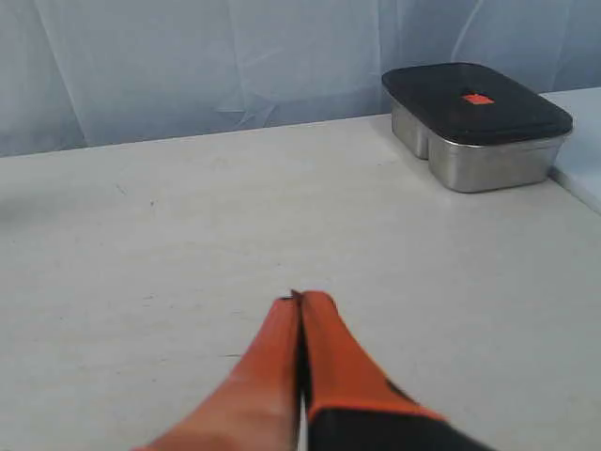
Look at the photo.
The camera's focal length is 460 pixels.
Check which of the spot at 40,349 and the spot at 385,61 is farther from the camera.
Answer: spot at 385,61
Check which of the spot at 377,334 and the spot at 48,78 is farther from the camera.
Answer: spot at 48,78
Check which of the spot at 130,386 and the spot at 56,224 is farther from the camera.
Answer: spot at 56,224
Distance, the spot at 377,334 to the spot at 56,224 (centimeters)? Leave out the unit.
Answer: 35.5
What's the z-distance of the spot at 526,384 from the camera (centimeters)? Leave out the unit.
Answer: 32.4
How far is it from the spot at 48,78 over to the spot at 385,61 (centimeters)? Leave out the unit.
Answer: 49.5
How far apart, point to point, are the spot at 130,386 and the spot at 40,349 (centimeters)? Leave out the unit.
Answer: 8.6
